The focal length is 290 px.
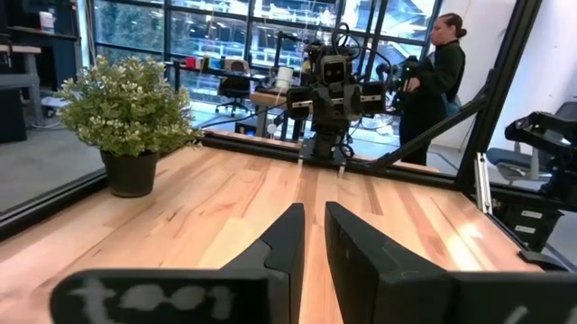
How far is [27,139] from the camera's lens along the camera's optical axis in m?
2.848

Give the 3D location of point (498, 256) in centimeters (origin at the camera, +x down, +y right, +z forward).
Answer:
(14.9, 33.7, 46.9)

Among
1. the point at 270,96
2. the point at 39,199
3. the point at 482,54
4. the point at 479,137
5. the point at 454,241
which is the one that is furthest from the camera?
the point at 482,54

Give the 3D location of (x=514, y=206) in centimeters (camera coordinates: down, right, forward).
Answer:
(10.2, 55.1, 71.1)

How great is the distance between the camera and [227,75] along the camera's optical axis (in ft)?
11.459

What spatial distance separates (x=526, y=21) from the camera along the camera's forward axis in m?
0.610

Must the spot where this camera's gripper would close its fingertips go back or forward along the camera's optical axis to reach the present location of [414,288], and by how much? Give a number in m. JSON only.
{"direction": "back", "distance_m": 0.063}

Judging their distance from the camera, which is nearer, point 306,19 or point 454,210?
point 454,210

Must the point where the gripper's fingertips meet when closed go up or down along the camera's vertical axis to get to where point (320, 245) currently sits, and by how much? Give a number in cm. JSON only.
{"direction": "down", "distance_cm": 9.9}

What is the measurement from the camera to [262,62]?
4104 mm

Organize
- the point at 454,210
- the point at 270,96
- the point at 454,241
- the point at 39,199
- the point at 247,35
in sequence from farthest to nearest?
the point at 247,35
the point at 270,96
the point at 454,210
the point at 454,241
the point at 39,199

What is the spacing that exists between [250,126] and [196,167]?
211.1 centimetres

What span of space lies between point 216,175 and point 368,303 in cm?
58.1

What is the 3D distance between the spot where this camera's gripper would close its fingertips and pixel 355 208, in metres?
0.473

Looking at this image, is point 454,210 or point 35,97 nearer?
point 454,210

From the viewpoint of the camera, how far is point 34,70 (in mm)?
2946

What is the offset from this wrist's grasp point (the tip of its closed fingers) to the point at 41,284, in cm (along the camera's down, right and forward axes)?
(10.2, -26.2, 18.3)

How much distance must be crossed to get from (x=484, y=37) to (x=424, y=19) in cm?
77.6

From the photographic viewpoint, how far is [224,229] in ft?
1.418

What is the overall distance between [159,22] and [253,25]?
140.7 cm

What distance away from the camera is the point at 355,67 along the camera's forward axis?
59.7cm

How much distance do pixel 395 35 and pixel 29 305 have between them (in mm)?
4425

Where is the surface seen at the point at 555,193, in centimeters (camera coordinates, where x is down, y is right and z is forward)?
(7.3, 66.8, 72.8)

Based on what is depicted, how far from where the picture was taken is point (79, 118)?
393 millimetres

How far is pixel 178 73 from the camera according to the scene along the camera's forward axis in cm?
393.9

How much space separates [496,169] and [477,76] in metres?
1.402

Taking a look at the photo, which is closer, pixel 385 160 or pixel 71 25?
pixel 385 160
